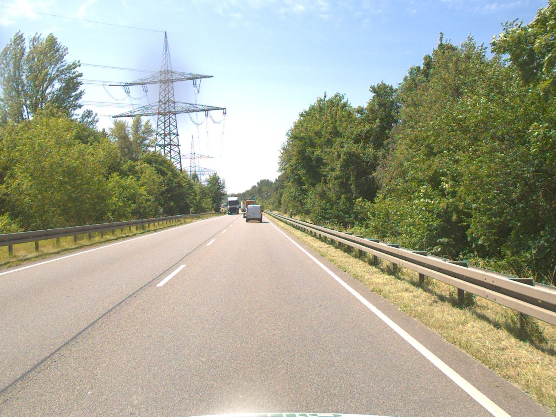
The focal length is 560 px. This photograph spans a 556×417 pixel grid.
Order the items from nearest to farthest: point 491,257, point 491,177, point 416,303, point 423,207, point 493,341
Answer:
point 493,341 < point 416,303 < point 491,177 < point 491,257 < point 423,207

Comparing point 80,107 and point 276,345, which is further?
point 80,107

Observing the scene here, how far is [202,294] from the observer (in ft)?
32.6

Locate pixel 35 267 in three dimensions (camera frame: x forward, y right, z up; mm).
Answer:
(14031, -6091, -1420)

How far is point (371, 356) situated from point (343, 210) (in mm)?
37111

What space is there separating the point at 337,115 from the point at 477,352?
49786 mm

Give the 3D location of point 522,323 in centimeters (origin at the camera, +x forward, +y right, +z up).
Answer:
(663, 286, -128)

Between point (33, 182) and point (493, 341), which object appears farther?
point (33, 182)

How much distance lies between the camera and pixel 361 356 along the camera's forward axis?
19.3 ft

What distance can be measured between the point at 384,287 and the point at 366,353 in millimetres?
4437

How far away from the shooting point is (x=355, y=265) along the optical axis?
1426 centimetres

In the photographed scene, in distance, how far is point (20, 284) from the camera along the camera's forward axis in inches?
434

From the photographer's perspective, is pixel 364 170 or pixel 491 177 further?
pixel 364 170

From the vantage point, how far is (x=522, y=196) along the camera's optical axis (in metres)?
14.1

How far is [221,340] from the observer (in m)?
6.48

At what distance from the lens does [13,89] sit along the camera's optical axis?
57.9 metres

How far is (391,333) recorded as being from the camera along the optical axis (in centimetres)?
700

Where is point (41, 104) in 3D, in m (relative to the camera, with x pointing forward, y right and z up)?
(59.18, -25.14, 10.56)

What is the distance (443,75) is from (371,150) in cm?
948

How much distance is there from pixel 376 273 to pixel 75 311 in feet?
22.5

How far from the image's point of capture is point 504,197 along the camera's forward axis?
14.5 meters

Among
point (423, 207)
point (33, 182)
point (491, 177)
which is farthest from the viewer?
point (33, 182)

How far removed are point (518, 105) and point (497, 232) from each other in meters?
3.64
